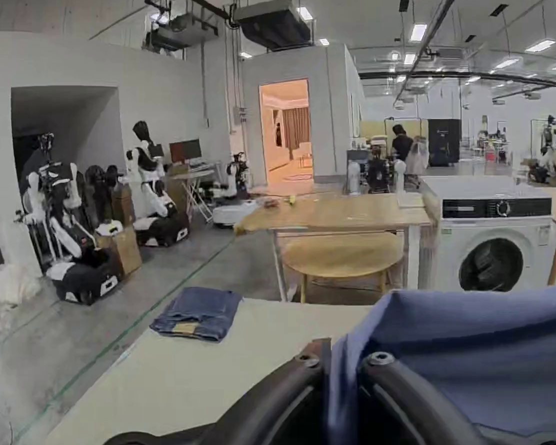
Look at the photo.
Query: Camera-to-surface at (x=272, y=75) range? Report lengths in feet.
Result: 19.0 ft
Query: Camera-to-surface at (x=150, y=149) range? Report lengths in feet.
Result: 10.8 ft
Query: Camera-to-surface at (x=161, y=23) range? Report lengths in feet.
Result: 13.8 ft
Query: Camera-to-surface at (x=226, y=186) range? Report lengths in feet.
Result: 12.4 ft
